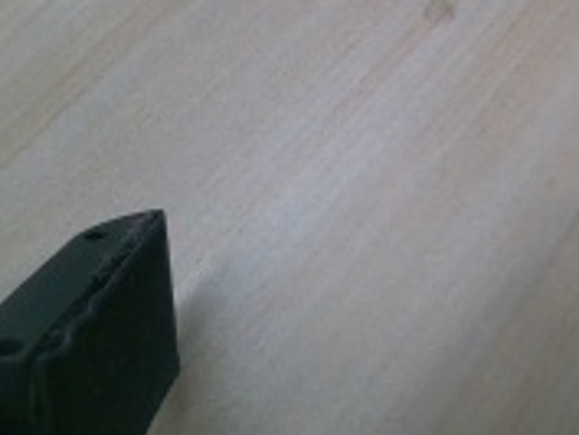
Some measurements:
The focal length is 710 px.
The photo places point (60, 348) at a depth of 2.6 inches.
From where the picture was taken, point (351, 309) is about 4.5 inches away.
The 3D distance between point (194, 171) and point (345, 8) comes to 1.7 inches.
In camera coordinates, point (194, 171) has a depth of 4.8 inches.
